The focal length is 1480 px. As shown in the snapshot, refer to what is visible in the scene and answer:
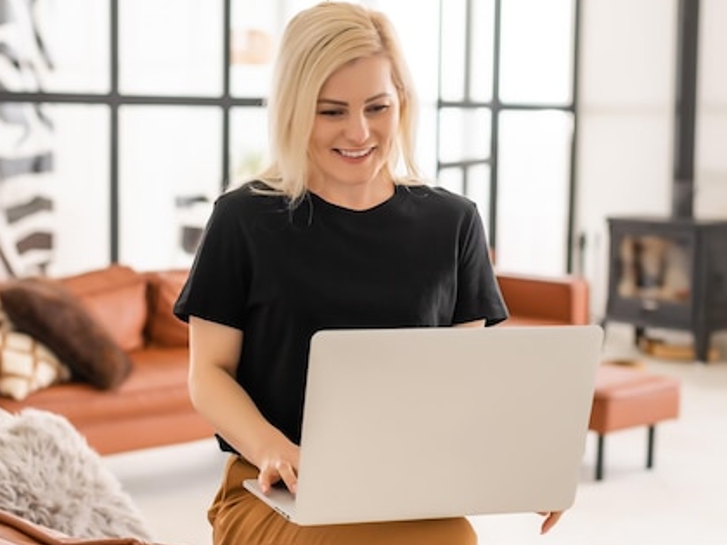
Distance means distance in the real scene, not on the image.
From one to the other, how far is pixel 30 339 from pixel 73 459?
2.29 m

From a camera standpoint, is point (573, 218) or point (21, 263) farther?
point (573, 218)

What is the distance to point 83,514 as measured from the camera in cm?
279

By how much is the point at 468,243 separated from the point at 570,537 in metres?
2.43

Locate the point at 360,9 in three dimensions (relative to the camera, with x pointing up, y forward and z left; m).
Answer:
(0.41, 2.34, 0.00)

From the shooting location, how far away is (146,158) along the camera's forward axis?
291 inches

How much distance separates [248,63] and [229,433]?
5668mm

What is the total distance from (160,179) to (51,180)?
0.64 metres

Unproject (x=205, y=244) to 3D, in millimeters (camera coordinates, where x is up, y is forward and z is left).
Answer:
(44, 2362, 253)

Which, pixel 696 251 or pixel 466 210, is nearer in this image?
pixel 466 210

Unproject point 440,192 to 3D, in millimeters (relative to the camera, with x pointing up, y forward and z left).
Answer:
(133, 2489, -128)

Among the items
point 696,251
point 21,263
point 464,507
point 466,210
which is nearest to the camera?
point 464,507

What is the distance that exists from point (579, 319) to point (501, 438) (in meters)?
4.68

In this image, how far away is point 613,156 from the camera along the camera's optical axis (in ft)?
30.6

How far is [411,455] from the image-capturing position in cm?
202

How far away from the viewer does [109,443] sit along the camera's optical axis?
16.4 feet

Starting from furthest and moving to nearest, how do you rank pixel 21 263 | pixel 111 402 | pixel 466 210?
pixel 21 263 > pixel 111 402 > pixel 466 210

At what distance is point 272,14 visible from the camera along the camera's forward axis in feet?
25.9

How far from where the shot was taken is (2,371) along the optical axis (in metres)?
4.91

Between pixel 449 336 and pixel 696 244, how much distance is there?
6562 millimetres

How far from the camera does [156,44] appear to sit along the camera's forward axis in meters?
7.40

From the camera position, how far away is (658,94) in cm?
905

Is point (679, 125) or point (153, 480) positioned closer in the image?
point (153, 480)
